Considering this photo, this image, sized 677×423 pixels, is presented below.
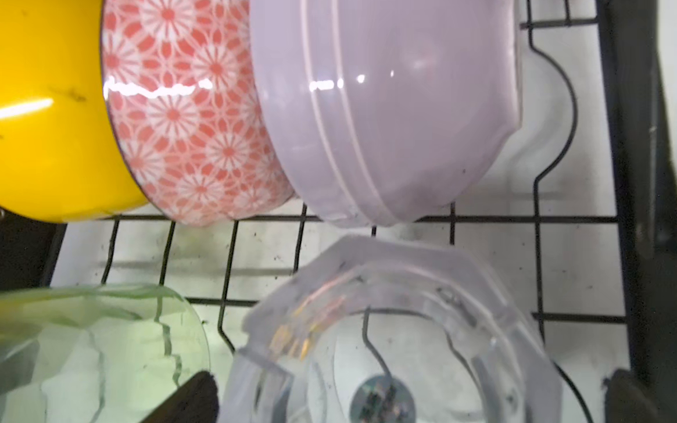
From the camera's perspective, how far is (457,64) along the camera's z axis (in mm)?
98

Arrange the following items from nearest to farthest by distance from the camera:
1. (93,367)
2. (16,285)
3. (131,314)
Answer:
1. (93,367)
2. (131,314)
3. (16,285)

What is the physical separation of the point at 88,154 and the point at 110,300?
0.054m

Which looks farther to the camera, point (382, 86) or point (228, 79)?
point (228, 79)

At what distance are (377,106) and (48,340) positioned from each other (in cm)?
12.6

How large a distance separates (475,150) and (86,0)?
0.504ft

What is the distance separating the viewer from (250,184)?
14.3 centimetres

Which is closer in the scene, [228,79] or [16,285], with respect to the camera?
[228,79]

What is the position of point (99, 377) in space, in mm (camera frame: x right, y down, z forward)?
(-78, 51, 156)

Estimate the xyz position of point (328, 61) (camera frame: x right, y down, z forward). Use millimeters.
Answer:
(-2, -35, 97)

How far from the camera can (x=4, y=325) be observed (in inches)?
5.61

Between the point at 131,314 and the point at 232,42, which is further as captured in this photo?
the point at 131,314

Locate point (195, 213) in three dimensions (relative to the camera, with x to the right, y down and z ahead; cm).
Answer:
(-4.9, 0.0, 15.3)

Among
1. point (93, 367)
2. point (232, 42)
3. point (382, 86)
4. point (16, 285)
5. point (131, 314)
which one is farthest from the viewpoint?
point (16, 285)

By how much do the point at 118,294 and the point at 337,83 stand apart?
0.443 feet

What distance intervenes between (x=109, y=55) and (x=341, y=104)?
68 mm

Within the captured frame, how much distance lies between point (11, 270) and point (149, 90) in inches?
6.03

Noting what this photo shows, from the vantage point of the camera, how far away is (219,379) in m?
0.217

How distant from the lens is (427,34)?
0.313 ft

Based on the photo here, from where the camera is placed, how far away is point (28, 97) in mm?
153

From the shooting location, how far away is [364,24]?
94 mm

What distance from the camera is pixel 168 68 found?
0.119 meters

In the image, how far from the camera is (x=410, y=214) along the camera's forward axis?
0.425 feet
